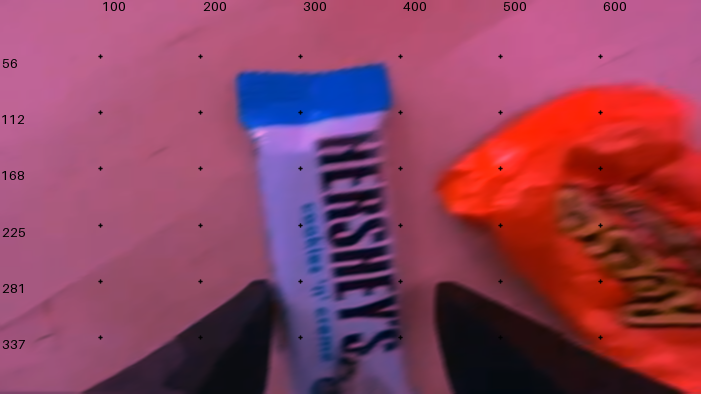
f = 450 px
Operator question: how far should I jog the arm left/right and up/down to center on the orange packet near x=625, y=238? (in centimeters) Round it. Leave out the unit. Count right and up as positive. 6, 2
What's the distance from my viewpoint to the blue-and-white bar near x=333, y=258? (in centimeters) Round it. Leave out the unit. 10
